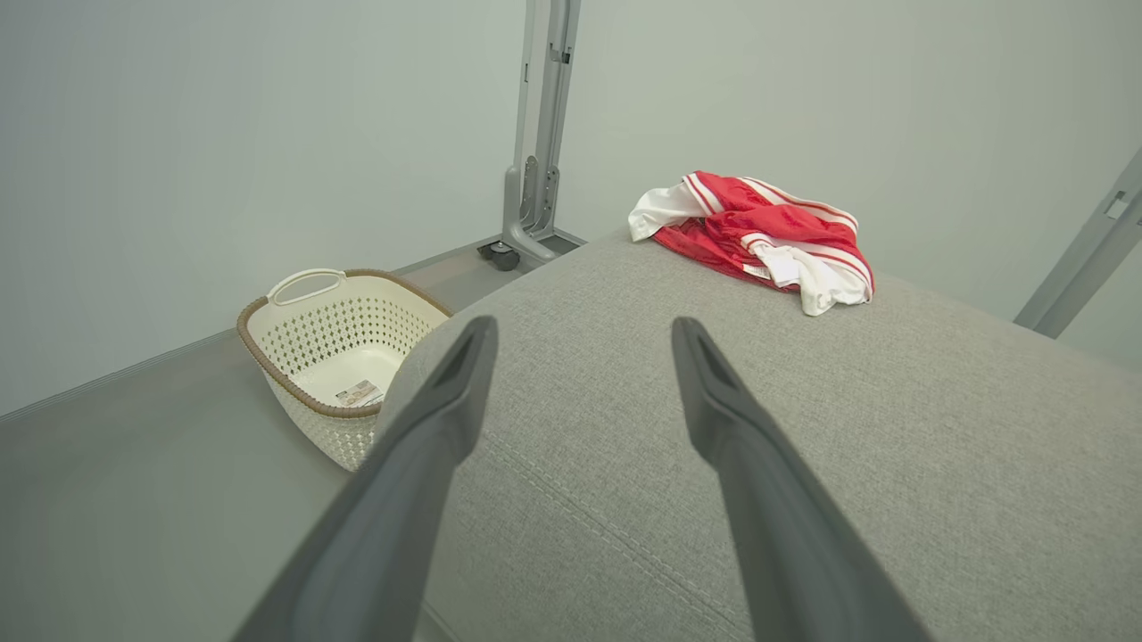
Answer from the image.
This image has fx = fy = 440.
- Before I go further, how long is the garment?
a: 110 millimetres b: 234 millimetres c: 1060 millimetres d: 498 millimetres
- b
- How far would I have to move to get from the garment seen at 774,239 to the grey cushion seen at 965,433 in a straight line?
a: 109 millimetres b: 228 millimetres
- b
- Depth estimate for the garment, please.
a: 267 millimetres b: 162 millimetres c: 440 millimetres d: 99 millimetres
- c
